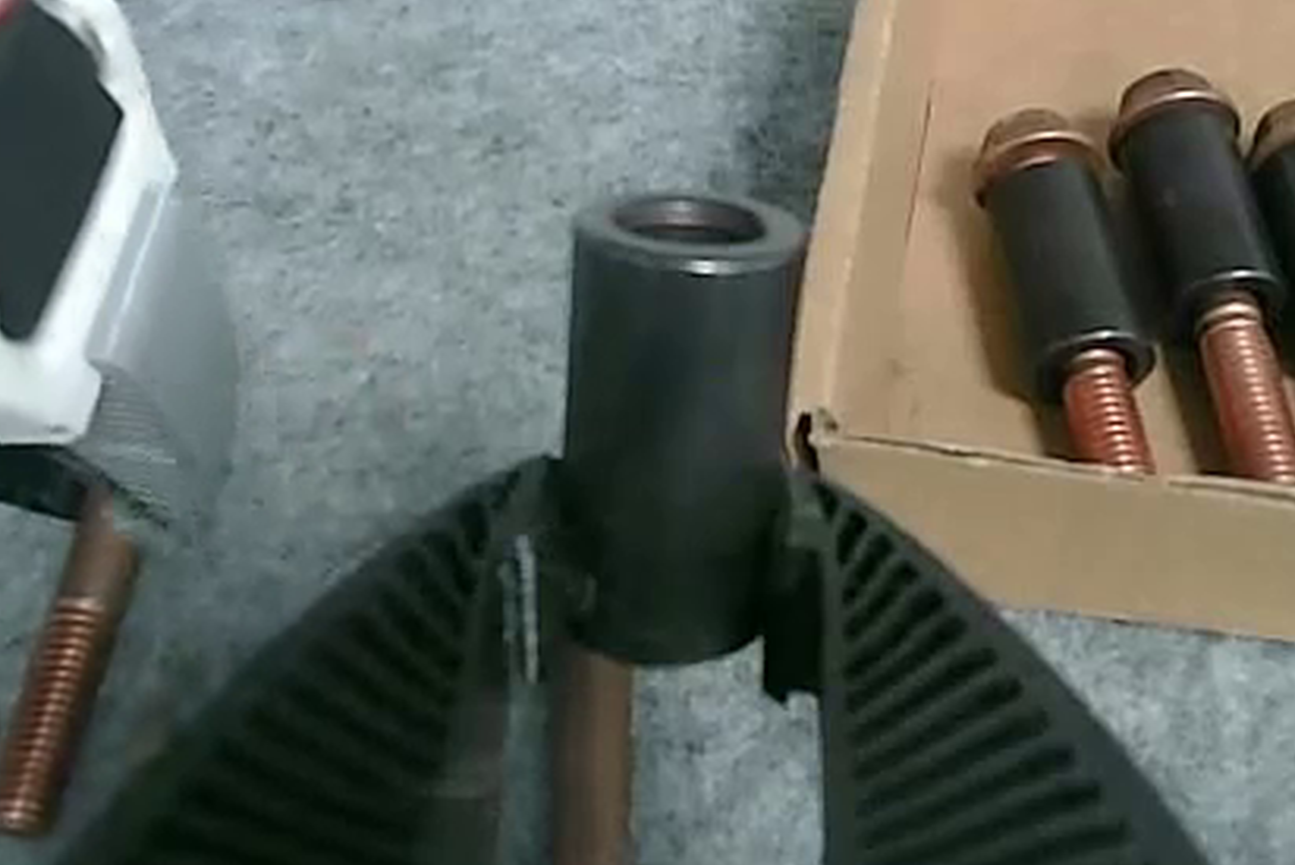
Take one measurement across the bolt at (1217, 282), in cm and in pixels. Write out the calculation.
True size ≈ 1.5 cm
Endpoints: (1170, 295), (1276, 266)
Apparent size = √((1276 - 1170)² + (295 - 266)²) = 110 px
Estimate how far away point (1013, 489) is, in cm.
16.3
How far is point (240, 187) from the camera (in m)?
0.257
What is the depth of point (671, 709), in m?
0.183
